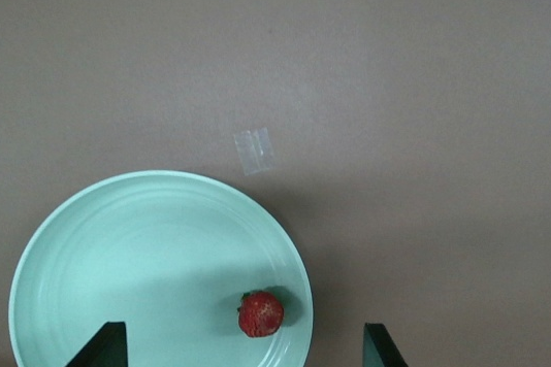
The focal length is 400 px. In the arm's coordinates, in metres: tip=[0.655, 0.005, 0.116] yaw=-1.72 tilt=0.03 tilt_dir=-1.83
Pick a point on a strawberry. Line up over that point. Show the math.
Strawberry: at (260, 313)
Spot straight below the gripper: (251, 254)
Error right in the picture ≈ 0.006 m
Error up in the picture ≈ -0.033 m
Picture right, in the arm's axes = (cos(yaw), sin(yaw)) = (cos(-1.72), sin(-1.72)) = (-0.149, -0.989)
Picture up, in the arm's axes = (-sin(yaw), cos(yaw)) = (0.989, -0.149)
Move = error right · picture right + error up · picture up = 0.006 · (-0.149, -0.989) + (-0.033) · (0.989, -0.149) = (-0.034, -0.001) m
Target = tip + move = (0.655, 0.005) + (-0.034, -0.001) = (0.621, 0.004) m
Distance to move = √((-0.034)² + (-0.001)²) = 0.034 m
Lined up to begin with (within 0.02 m)? 0.034 ≥ 0.02, so no
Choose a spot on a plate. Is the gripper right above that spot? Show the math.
Plate: at (115, 259)
Spot straight below the gripper: (251, 254)
Error right in the picture ≈ -0.096 m
Error up in the picture ≈ -0.002 m
Picture right, in the arm's axes = (cos(yaw), sin(yaw)) = (cos(-1.72), sin(-1.72)) = (-0.149, -0.989)
Picture up, in the arm's axes = (-sin(yaw), cos(yaw)) = (0.989, -0.149)
Move = error right · picture right + error up · picture up = -0.096 · (-0.149, -0.989) + (-0.002) · (0.989, -0.149) = (0.012, 0.095) m
Target = tip + move = (0.655, 0.005) + (0.012, 0.095) = (0.667, 0.100) m
Distance to move = √(0.012² + 0.095²) = 0.096 m
Lined up (within 0.02 m)? 0.096 ≥ 0.02, so no
